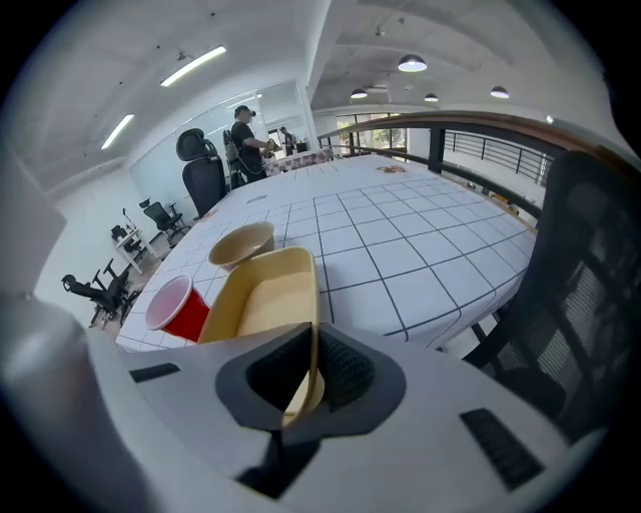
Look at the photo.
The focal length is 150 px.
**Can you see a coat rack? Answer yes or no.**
No

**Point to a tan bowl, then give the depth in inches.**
[241, 243], 11.0in

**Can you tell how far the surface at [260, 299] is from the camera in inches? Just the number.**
7.0

